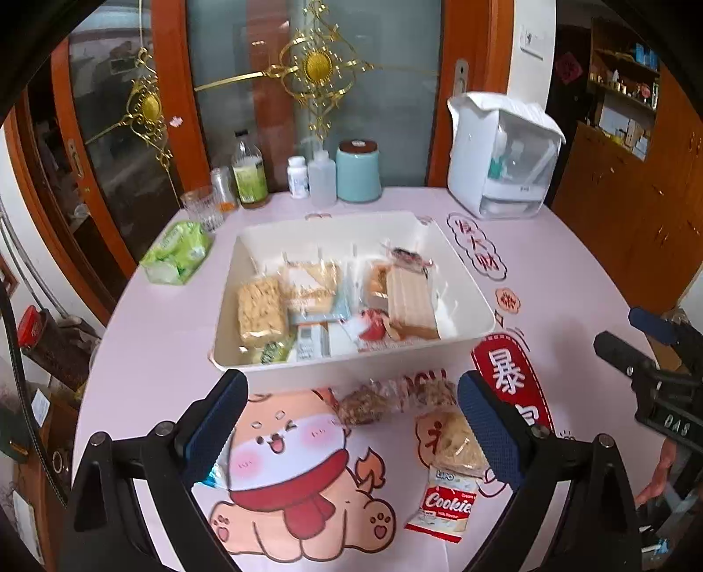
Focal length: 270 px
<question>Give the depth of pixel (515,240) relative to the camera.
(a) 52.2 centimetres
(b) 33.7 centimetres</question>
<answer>(a)</answer>
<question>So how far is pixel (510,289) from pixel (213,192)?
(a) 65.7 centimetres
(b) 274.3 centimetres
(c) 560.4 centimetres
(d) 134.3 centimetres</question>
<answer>(a)</answer>
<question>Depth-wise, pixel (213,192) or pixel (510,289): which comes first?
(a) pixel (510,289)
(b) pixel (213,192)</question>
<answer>(a)</answer>
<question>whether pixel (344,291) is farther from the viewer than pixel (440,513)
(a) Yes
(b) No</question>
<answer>(a)</answer>
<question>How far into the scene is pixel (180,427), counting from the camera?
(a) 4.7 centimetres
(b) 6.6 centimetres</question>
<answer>(b)</answer>
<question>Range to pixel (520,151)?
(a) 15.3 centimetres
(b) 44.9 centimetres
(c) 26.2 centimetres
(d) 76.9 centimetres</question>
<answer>(b)</answer>
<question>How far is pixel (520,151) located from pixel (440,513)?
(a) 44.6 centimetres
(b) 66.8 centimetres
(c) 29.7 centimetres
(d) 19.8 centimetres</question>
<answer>(b)</answer>
